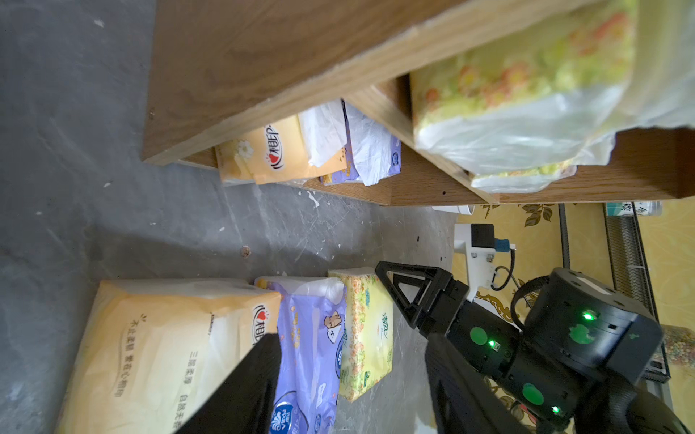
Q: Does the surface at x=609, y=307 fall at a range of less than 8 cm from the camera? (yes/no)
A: No
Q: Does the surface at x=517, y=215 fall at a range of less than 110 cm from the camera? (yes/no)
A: Yes
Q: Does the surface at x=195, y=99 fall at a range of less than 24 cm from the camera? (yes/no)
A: Yes
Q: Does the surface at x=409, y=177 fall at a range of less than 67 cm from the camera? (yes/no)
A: Yes
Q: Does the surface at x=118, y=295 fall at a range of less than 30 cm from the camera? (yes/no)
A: Yes
